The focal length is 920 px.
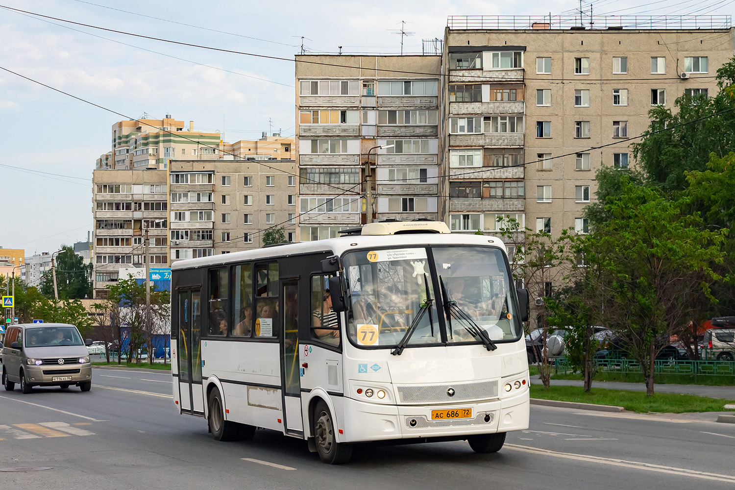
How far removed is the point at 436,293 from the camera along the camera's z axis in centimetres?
1133

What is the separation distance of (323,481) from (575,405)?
13692mm

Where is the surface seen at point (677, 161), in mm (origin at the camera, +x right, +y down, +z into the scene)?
(16954, -4570, 50469)

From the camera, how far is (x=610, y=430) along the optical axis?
16.3 metres

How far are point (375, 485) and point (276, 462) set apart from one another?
2611mm

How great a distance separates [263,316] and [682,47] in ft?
222

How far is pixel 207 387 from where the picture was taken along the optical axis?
15336 millimetres

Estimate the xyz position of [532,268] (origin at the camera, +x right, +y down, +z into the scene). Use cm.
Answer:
(492, 69, 2742)

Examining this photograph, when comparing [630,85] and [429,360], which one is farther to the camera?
[630,85]

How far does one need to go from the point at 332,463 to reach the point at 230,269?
4.33 metres

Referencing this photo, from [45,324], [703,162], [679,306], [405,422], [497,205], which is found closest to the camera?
[405,422]

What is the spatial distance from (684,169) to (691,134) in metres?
2.42

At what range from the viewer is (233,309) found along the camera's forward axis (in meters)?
14.4

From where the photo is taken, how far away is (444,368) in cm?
1095

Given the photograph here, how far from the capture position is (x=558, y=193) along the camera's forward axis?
240 ft

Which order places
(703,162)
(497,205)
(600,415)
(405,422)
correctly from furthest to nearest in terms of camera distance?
(497,205) > (703,162) > (600,415) > (405,422)

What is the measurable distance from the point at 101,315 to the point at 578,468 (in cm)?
5182

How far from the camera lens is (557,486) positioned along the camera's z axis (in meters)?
9.41

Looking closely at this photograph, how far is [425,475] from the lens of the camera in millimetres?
10484

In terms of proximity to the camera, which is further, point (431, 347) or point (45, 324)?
point (45, 324)

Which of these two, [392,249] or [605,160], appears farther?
[605,160]

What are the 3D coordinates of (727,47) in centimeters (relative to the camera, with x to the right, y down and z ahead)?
(2861, -1566, 7325)

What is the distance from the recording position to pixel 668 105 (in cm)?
7381
